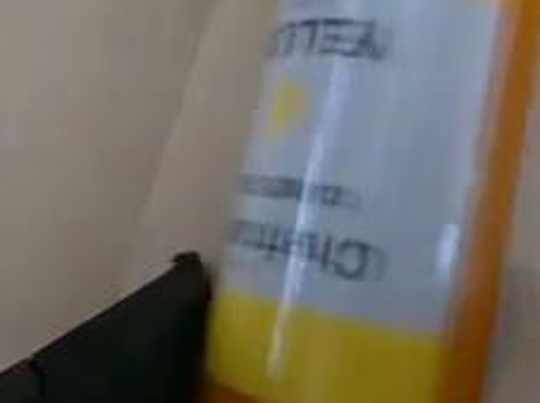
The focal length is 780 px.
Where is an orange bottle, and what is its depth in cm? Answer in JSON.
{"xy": [369, 134], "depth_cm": 8.2}
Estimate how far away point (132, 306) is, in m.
0.089
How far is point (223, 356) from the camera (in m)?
0.086
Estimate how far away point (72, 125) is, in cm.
11.1
